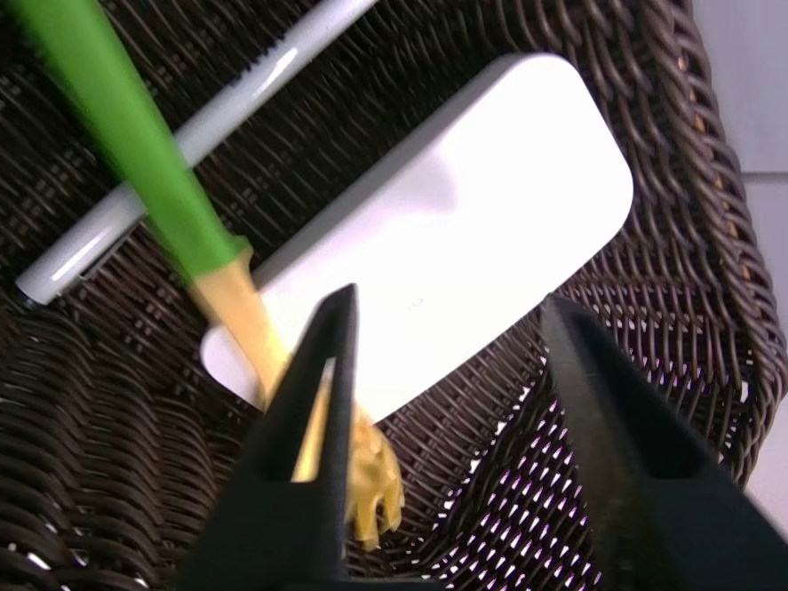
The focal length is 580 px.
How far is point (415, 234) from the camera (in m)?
0.15
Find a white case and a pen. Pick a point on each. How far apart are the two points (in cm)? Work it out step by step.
White case: pixel (458, 221), depth ~ 15.1 cm
Pen: pixel (95, 231), depth ~ 15.3 cm
Gap across the image ~ 9.7 cm
Depth gap = 15.3 - 15.1 = 0.2 cm
Straight-line distance = sqrt(gap across the image**2 + depth gap**2) = sqrt(9.7**2 + 0.2**2) = 9.7 cm
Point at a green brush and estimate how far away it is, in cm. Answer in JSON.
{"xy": [130, 141], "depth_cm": 13.8}
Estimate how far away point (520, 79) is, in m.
0.14
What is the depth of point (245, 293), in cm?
15.1
